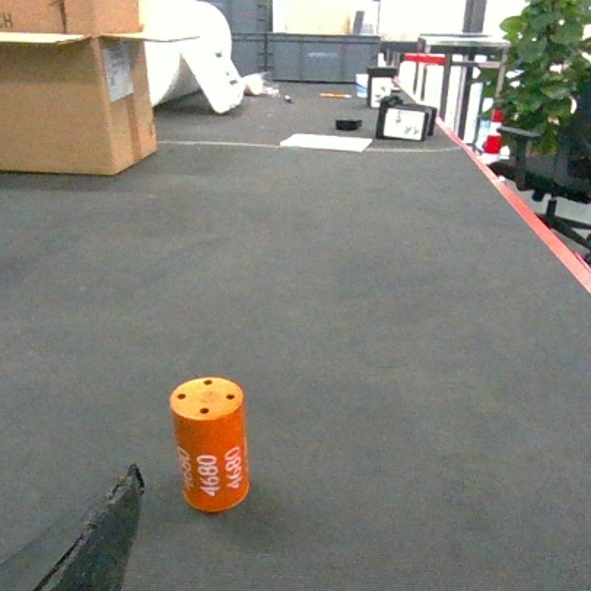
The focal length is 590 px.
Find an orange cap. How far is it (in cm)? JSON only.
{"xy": [210, 442], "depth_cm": 36.3}
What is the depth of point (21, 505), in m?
0.397
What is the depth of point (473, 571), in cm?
36.1
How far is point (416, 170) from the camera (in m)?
1.271
